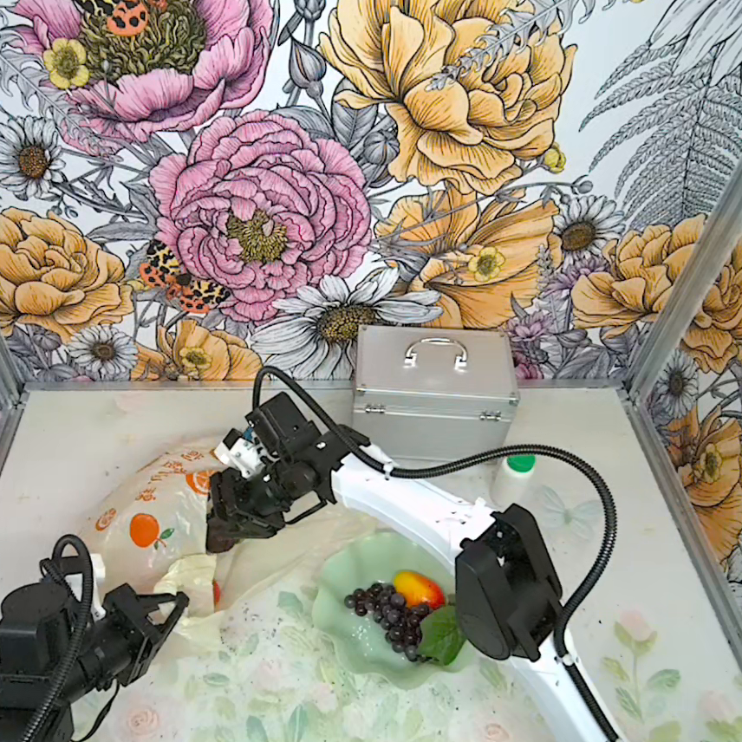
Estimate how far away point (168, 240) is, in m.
1.056
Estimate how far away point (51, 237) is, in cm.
105.2
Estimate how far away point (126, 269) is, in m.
1.099
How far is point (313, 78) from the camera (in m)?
0.883
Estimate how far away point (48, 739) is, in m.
0.557
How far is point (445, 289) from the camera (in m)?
1.137
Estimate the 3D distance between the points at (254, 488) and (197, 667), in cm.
26.3
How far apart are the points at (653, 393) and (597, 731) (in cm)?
81.9
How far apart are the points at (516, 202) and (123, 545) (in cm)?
77.1
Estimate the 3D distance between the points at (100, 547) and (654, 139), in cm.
95.0
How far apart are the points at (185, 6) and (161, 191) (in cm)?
25.0
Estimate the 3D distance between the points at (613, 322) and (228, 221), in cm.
71.1
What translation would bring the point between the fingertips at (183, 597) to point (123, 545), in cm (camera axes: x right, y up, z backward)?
-8.5, 5.2, -5.7
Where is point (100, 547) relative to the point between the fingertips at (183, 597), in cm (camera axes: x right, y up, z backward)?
-11.3, 5.0, -5.5
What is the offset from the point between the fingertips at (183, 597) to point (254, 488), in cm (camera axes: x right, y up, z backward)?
7.8, 12.3, -7.4
